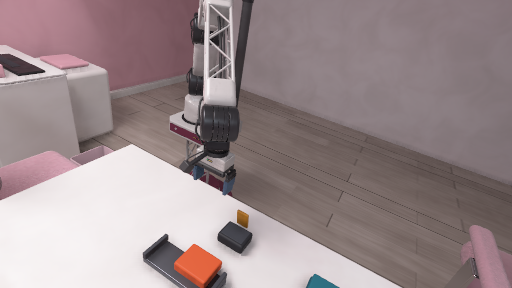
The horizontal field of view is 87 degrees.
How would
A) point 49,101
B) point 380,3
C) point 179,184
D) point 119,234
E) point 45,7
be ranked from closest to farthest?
point 119,234
point 179,184
point 49,101
point 45,7
point 380,3

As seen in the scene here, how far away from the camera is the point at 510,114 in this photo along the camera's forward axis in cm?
289.0

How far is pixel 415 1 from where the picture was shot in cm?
293.2

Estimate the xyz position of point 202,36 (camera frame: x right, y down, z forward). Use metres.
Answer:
(-0.248, -0.498, 1.262)

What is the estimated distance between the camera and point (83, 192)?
0.913 m

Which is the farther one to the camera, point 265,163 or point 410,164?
point 410,164

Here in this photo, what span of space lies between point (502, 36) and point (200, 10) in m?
3.159

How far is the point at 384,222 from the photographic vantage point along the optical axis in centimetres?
219.6

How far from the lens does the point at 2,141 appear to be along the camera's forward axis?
5.634ft

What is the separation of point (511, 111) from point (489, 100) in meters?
0.230

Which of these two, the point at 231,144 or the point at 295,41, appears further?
the point at 295,41

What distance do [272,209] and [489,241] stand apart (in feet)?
4.368

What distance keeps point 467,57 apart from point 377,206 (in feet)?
6.428

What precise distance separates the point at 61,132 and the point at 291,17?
2963mm

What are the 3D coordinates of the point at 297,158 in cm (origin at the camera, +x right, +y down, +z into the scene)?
(43.1, 15.1, 282.9)

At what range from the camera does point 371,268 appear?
1.783 m

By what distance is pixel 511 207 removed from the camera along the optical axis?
8.909ft

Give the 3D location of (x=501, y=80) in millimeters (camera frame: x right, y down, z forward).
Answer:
(2549, -659, 2826)

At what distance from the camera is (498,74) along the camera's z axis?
2820mm

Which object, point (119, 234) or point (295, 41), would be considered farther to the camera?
point (295, 41)

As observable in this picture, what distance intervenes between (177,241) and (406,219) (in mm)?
2119

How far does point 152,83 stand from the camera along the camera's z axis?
12.214 feet

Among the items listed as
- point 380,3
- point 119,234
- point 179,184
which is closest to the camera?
point 119,234
